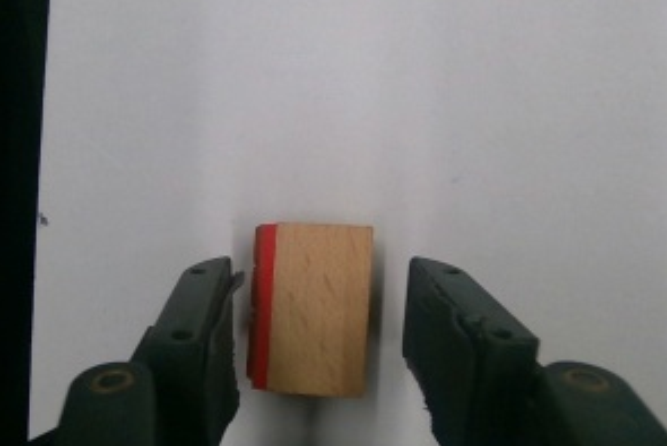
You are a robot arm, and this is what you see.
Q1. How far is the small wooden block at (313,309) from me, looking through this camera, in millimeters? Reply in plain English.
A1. The depth of the small wooden block at (313,309) is 102 mm.

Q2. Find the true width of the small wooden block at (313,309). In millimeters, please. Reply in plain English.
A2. The span of the small wooden block at (313,309) from edge to edge is 24 mm.

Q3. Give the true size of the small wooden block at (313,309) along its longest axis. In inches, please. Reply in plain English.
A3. The true length of the small wooden block at (313,309), not its pixel size, is 1.4 in.

